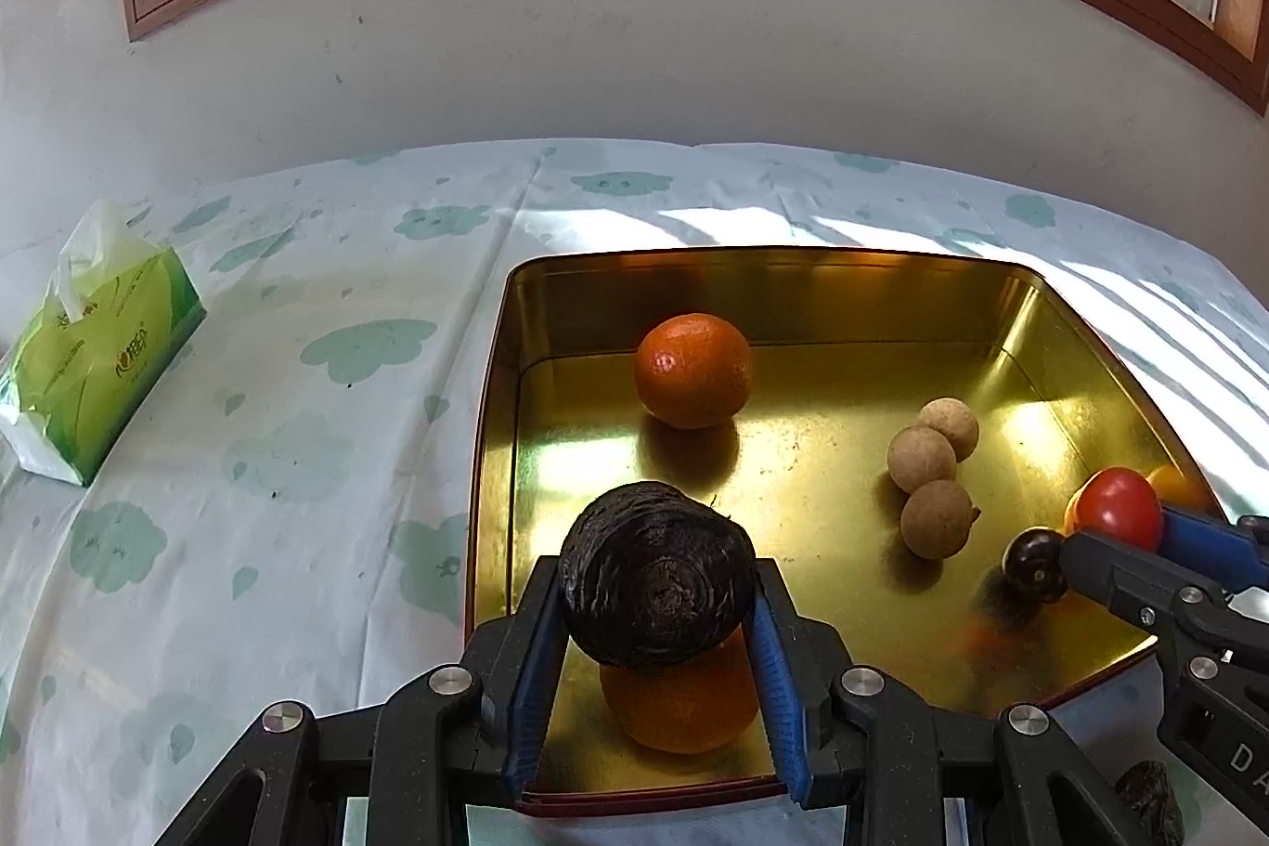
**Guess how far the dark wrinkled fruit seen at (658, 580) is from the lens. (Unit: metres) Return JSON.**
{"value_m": 0.102}

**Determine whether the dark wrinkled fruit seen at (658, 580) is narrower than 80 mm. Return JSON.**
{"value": true}

